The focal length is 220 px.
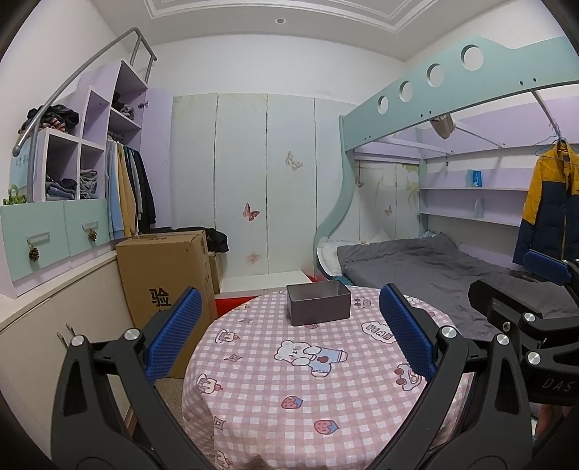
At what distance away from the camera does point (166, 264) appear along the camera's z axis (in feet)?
2.911

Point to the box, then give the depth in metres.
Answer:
(318,303), 0.468 metres

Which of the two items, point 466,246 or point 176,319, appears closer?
point 176,319

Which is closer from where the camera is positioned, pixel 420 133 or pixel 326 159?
pixel 326 159

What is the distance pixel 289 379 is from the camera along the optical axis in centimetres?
29.8

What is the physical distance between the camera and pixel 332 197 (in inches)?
70.24

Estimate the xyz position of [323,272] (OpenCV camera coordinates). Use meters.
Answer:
(0.233, 0.363, 1.596)

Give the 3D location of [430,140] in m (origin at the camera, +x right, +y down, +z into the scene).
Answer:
(1.359, -0.803, 1.776)

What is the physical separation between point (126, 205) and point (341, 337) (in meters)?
1.229

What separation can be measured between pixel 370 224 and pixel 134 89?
229.1cm

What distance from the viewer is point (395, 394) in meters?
0.231

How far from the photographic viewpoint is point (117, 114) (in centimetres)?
93.9

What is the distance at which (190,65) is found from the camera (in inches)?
55.93

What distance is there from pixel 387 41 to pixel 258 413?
266.5 cm

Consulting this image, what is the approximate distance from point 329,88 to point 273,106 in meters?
0.550

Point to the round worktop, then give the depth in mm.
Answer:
[311, 398], 252 mm

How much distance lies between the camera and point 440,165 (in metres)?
1.714

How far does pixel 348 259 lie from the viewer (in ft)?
4.881

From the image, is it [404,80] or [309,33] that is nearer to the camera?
[404,80]
